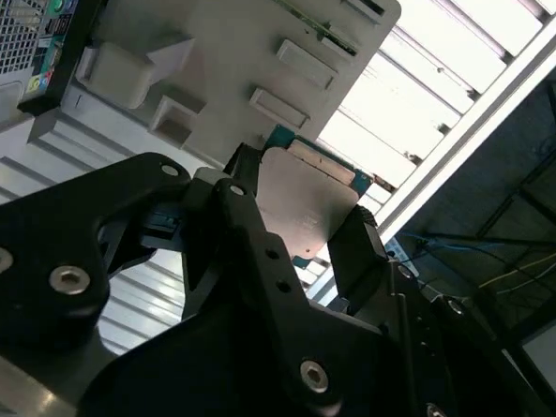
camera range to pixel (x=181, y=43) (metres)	0.295
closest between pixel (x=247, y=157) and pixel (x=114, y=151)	pixel (x=247, y=157)
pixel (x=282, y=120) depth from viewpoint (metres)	0.346
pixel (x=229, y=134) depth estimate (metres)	0.365
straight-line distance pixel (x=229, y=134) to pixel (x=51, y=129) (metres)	0.171
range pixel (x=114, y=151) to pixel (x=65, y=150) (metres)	0.052
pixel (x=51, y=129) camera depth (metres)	0.355
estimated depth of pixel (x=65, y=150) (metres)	0.382
